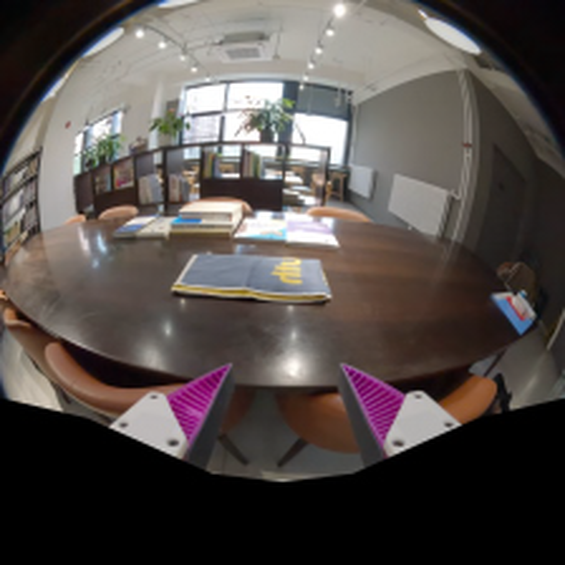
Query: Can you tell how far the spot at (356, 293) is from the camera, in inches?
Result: Somewhere near 21.2 in.
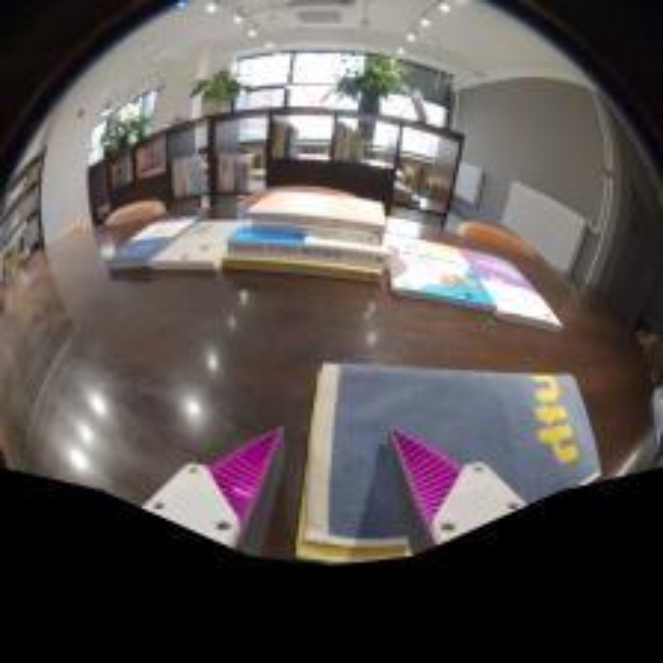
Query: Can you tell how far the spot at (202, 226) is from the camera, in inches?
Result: Somewhere near 20.1 in.
